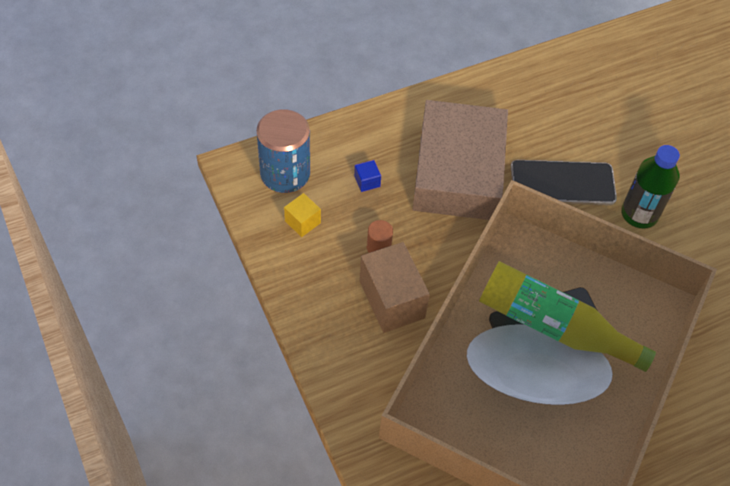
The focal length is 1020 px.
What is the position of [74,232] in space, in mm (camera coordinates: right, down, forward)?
(-718, -25, 2530)

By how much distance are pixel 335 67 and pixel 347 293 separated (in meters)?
1.537

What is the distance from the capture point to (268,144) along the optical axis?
140.7 cm

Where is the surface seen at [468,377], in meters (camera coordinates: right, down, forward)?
(0.136, 0.177, 1.349)

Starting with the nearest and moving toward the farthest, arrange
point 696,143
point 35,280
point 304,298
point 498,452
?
point 35,280 < point 498,452 < point 304,298 < point 696,143

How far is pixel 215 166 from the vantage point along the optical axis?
151.8cm

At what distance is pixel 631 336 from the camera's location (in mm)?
1390

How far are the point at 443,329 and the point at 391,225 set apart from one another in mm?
162

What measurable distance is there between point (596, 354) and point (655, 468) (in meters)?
0.160

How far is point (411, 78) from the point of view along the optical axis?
283.3 centimetres

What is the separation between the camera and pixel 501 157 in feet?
4.830

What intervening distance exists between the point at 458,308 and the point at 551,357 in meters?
0.143

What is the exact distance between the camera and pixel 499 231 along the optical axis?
147.2 centimetres

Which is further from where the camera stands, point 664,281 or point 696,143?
point 696,143

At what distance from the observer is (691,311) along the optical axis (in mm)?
1387

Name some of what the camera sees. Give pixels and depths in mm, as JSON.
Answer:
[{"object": "phone", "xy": [568, 180], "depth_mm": 1518}, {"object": "plate", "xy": [537, 366], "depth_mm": 1328}]

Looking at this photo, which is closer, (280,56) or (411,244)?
(411,244)

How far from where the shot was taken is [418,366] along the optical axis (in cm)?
132.4
